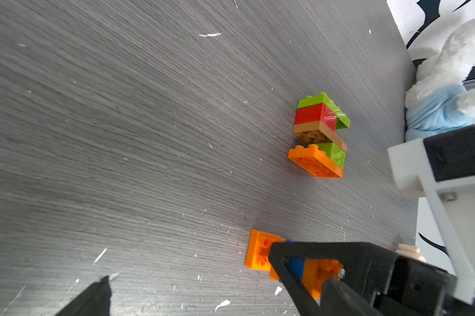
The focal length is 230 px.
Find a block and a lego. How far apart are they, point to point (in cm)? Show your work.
Block: pixel (311, 159), depth ≈ 23.9 cm
Lego: pixel (313, 132), depth ≈ 24.4 cm
Gap in the image plane ≈ 2.7 cm
Depth gap = 24.4 − 23.9 = 0.5 cm
Total distance = √(gap in the image plane² + depth gap²) = √(2.7² + 0.5²) = 2.7 cm
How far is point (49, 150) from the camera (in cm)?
12.4
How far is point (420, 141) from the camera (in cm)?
14.4
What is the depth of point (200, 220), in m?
0.183
